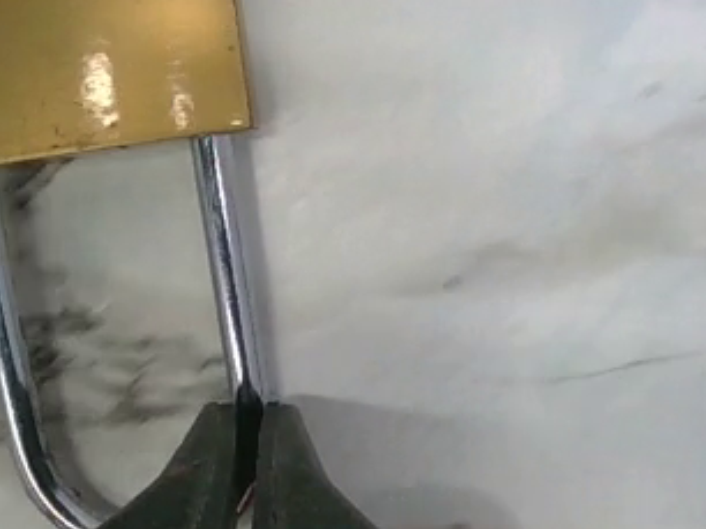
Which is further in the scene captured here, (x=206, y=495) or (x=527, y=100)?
(x=527, y=100)

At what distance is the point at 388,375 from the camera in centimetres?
15.1

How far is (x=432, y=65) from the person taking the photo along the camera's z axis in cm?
14.7

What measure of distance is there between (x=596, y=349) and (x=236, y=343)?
0.191 feet

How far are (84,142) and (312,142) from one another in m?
0.037

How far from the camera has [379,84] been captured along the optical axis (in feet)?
0.486

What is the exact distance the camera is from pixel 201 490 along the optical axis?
4.03 inches

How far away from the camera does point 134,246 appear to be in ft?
0.506

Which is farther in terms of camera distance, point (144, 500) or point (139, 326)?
point (139, 326)

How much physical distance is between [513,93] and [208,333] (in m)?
0.063

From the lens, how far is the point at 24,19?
0.134 m

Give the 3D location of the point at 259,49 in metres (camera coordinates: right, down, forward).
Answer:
(-0.016, -0.035, 0.150)

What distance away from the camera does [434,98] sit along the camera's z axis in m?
0.147

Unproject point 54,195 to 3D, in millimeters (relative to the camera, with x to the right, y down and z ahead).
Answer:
(-52, -12, 155)

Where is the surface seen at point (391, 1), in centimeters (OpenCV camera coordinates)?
(0.6, -4.2, 14.7)

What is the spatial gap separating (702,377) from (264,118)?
8.1 centimetres

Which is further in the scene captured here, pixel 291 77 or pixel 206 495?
pixel 291 77

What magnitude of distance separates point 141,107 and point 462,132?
0.050 metres

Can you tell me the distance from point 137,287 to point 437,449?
0.058 meters

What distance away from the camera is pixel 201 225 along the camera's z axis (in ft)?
0.501

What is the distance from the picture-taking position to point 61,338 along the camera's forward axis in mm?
157
